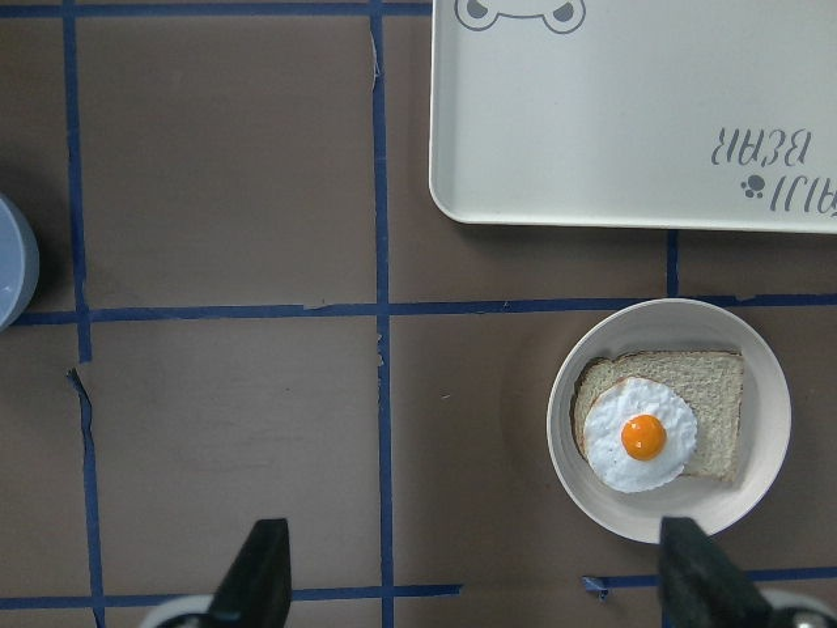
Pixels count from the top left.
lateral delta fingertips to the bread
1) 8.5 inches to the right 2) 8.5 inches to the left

1) 8.5 inches to the right

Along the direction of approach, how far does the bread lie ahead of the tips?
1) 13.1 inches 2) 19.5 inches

1) 13.1 inches

